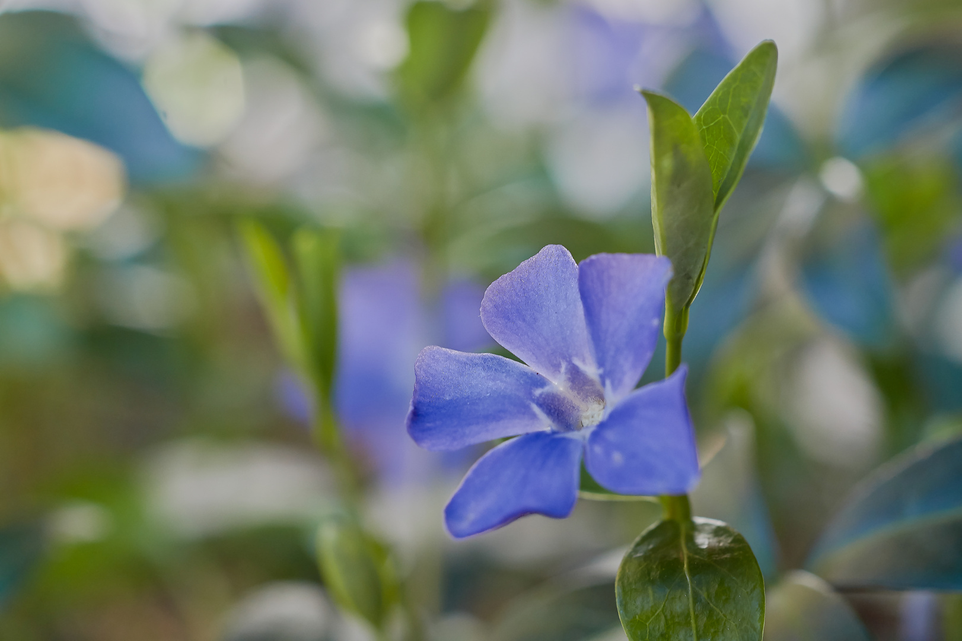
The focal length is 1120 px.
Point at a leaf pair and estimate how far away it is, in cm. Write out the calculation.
Location: (702, 167)
Endpoints: (668, 329), (765, 40)
Size in the image = sqrt((765 - 668)**2 + (329 - 40)**2) = 305 px
True size ~ 2.6 cm
Distance from the camera = focal length * true size / size in the image = 1120 * 2.6 / 305 = 9.5 cm
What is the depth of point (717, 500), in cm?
13.4
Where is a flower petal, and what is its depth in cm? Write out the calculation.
Location: (473, 399)
Endpoints: (412, 400), (550, 387)
Size in the image = sqrt((550 - 412)**2 + (400 - 387)**2) = 139 px
True size ~ 1.2 cm
Distance from the camera = focal length * true size / size in the image = 1120 * 1.2 / 139 = 9.7 cm
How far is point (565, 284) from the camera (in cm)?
9.9
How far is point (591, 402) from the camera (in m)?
0.106
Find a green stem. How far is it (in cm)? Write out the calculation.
Location: (671, 365)
Endpoints: (669, 301), (677, 521)
Size in the image = sqrt((677 - 669)**2 + (521 - 301)**2) = 220 px
True size ~ 2.0 cm
Distance from the camera = focal length * true size / size in the image = 1120 * 2.0 / 220 = 10.2 cm
